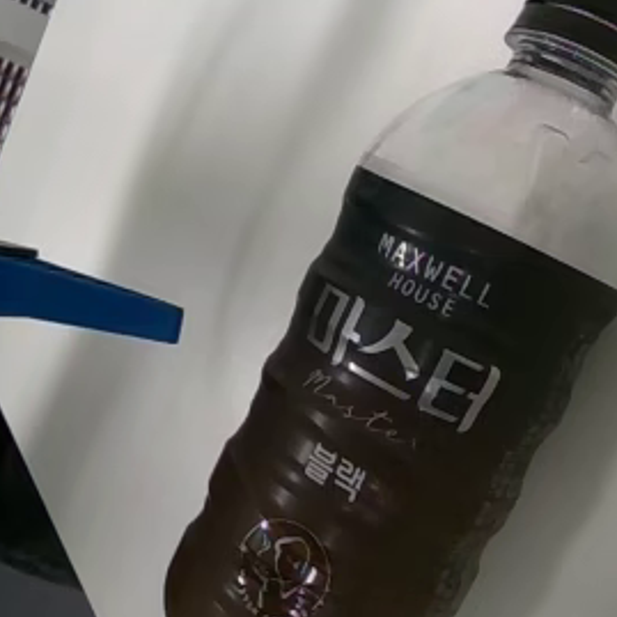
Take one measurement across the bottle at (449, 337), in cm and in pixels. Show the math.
True size ~ 6.6 cm
Edge pixels: (309, 267), (568, 396)
Apparent size = sqrt((568 - 309)**2 + (396 - 267)**2) = 289 px
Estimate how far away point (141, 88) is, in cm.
56.5
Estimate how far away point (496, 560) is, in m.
0.230
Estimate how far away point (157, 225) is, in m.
0.482
